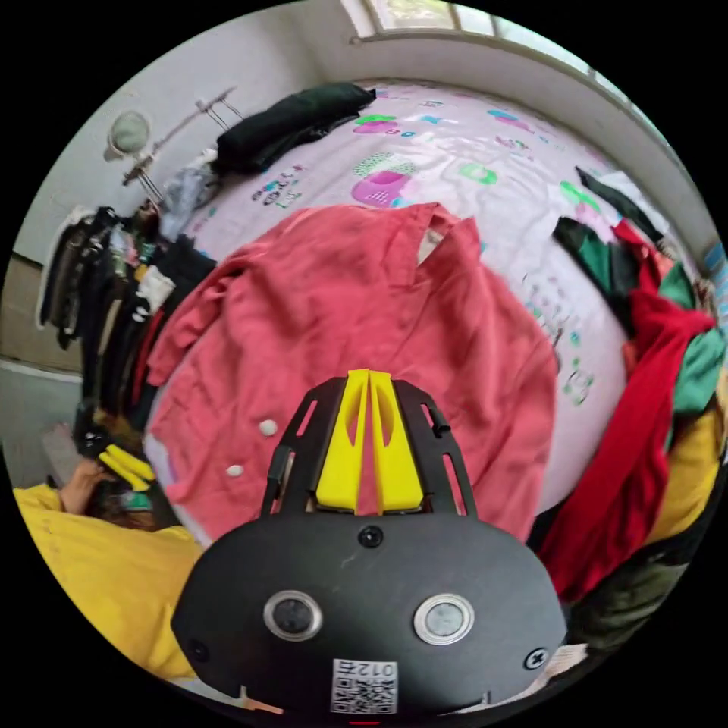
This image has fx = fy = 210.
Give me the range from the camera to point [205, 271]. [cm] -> 35.5 centimetres
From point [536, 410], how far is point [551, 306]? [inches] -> 6.3 inches
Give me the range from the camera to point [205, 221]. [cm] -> 44.1 centimetres
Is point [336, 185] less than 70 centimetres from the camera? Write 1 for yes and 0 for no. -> 1
